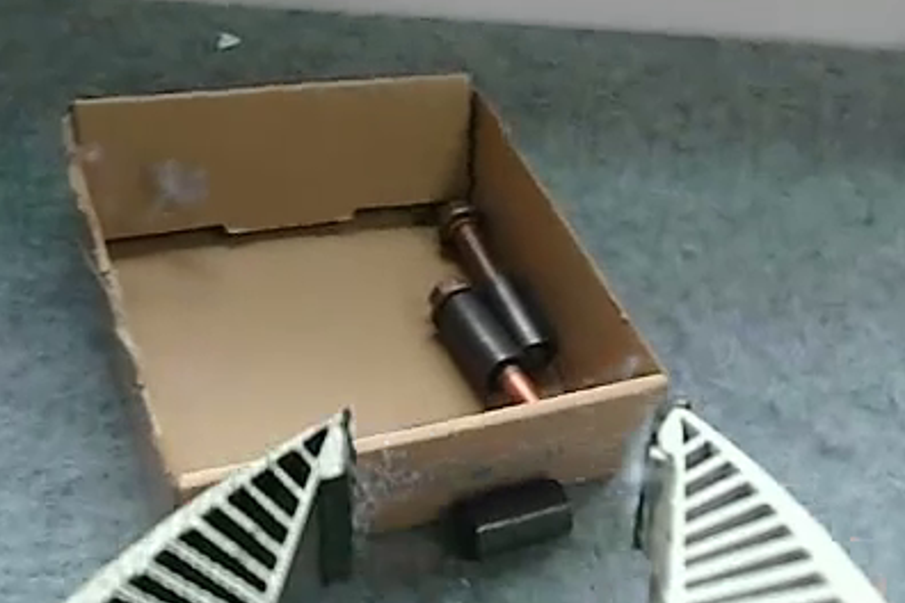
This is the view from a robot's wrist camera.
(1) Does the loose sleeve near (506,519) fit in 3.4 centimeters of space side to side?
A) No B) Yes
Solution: B) Yes
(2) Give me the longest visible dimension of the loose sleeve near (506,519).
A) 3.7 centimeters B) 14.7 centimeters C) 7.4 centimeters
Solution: A) 3.7 centimeters
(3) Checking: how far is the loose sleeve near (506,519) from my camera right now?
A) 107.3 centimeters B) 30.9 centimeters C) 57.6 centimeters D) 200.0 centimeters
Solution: B) 30.9 centimeters
